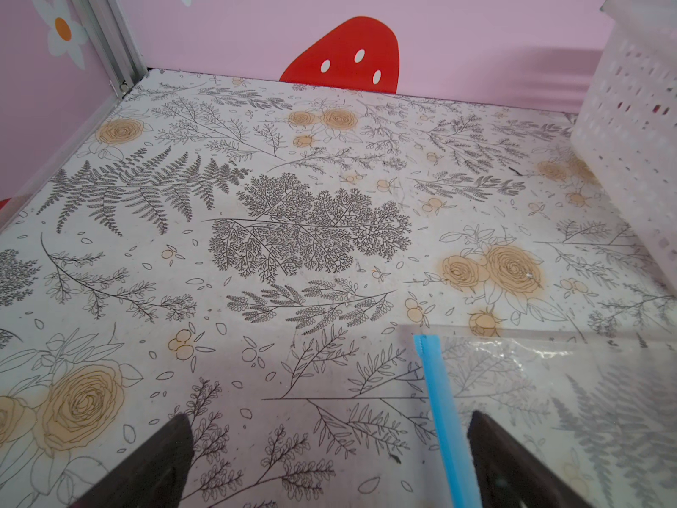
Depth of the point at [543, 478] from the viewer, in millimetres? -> Approximately 65 millimetres
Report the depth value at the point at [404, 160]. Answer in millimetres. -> Approximately 282 millimetres
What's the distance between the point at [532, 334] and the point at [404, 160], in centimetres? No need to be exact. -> Approximately 18 centimetres
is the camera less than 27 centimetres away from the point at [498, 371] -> Yep
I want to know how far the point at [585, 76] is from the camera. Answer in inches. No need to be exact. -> Approximately 15 inches
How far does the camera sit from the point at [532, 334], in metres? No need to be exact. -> Approximately 0.18 metres
